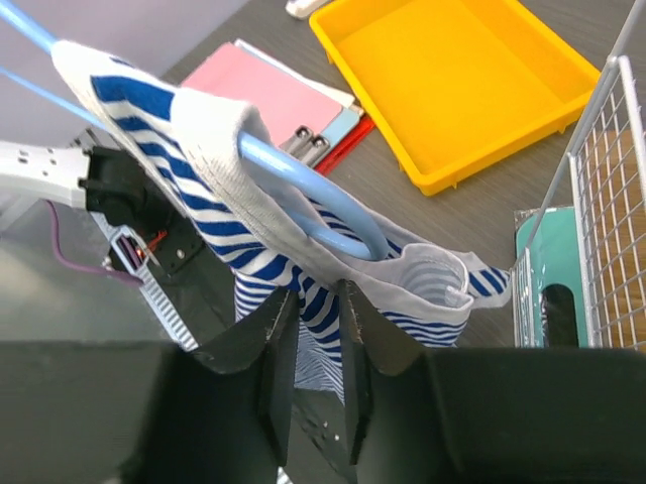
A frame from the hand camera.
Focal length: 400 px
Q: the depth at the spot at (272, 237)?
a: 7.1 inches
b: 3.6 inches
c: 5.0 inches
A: c
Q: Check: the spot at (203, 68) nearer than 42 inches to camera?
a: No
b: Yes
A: b
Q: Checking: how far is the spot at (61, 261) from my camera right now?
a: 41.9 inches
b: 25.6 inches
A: b
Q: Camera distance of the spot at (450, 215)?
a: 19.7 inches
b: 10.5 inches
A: a
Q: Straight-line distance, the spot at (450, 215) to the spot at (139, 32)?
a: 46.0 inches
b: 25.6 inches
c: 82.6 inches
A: b
